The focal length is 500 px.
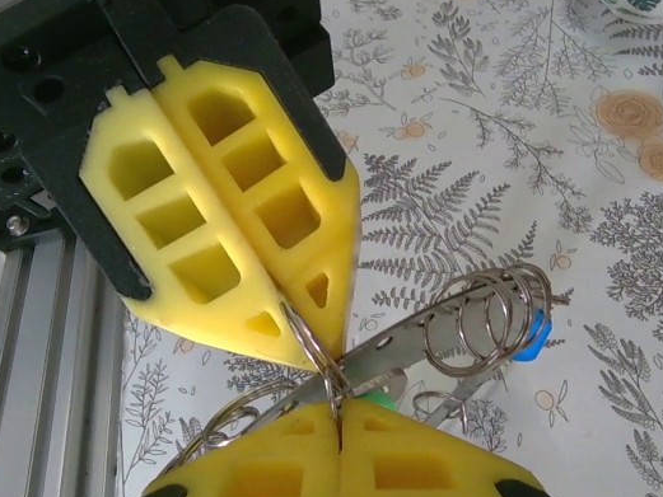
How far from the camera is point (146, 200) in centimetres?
9.3

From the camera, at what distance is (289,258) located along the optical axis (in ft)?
0.317

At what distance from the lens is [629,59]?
32.2cm

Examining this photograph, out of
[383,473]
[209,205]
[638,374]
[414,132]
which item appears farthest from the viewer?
[414,132]

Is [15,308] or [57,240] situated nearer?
[15,308]

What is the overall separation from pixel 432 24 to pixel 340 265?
336 millimetres

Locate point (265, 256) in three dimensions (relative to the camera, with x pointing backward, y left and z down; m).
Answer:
(-0.096, 0.013, 0.001)

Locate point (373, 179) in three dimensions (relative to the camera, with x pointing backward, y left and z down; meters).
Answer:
(-0.306, -0.026, -0.042)

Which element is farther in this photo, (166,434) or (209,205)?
(166,434)

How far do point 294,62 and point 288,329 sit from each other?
0.083 metres

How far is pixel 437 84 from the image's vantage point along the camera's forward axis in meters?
0.340

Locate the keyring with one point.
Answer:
(482,315)

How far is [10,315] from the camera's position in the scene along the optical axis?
11.83 inches

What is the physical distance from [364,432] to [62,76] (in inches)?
3.44

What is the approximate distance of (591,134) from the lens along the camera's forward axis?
29.6cm

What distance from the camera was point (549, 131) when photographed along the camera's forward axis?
0.990 ft

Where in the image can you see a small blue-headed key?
[536,331]

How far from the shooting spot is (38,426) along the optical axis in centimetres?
26.1

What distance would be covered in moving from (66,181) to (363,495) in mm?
75
